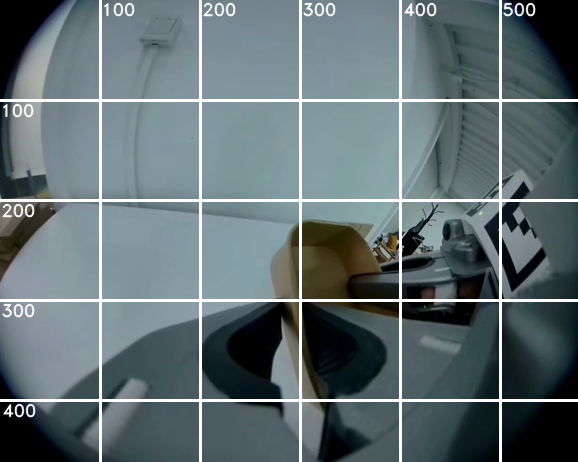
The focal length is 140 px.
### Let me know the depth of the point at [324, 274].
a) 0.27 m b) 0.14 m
b)

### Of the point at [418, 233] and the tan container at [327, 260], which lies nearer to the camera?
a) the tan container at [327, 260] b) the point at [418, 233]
a)

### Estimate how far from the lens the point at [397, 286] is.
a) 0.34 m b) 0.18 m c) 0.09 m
c)

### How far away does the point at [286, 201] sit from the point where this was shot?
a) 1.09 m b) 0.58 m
b)

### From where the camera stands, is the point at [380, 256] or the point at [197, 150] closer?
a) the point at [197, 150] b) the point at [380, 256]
a)

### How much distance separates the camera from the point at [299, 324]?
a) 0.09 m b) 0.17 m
a)

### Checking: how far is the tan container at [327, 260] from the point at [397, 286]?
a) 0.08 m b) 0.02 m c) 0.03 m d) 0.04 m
a)

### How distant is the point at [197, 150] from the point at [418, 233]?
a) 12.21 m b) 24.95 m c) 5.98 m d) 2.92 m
d)

